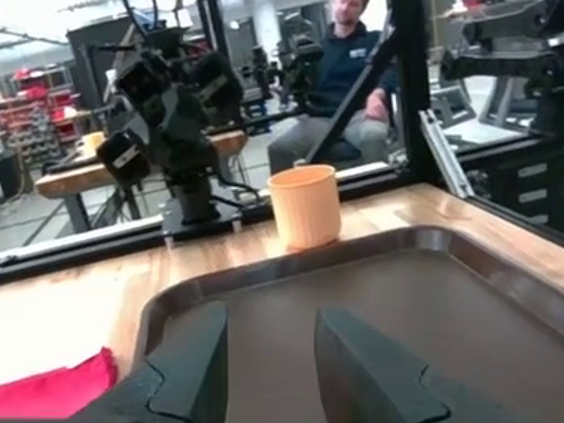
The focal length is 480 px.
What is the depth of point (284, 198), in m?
0.603
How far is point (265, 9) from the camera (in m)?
4.205
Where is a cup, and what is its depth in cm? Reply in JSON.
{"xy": [305, 195], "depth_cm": 59.0}
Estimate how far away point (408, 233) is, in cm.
55.3
